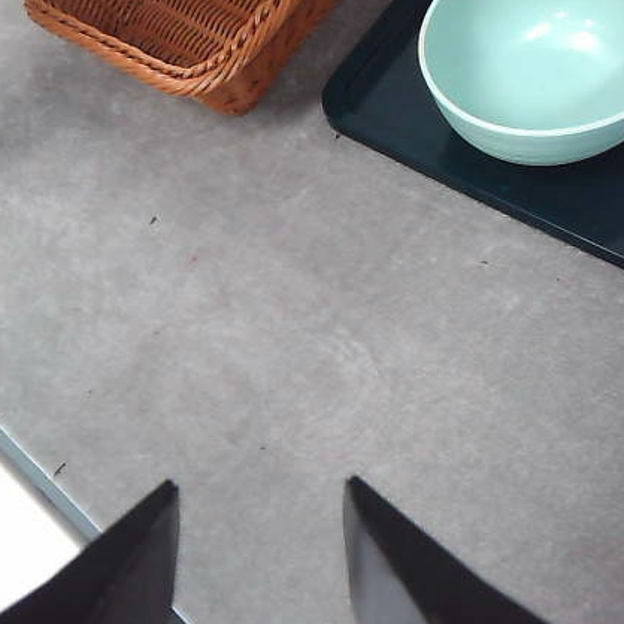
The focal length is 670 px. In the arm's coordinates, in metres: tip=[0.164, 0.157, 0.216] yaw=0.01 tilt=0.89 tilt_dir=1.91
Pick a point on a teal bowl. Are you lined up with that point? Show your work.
Teal bowl: pixel (547, 73)
Spot straight below the gripper: (424, 603)
Error right in the picture ~ 0.092 m
Error up in the picture ~ 0.260 m
Picture right, in the arm's axes = (cos(yaw), sin(yaw)) = (cos(0.01), sin(0.01)) = (1.000, 0.010)
Picture up, in the arm's axes = (-sin(yaw), cos(yaw)) = (-0.010, 1.000)
Move = error right * picture right + error up * picture up = 0.092 * (1.000, 0.010) + 0.260 * (-0.010, 1.000) = (0.089, 0.261) m
Target = tip + move = (0.164, 0.157) + (0.089, 0.261) = (0.253, 0.418) m
Length of the move = sqrt(0.089**2 + 0.261**2) = 0.276 m
Lined up (within 0.02 m)? 0.276 >= 0.02, so no
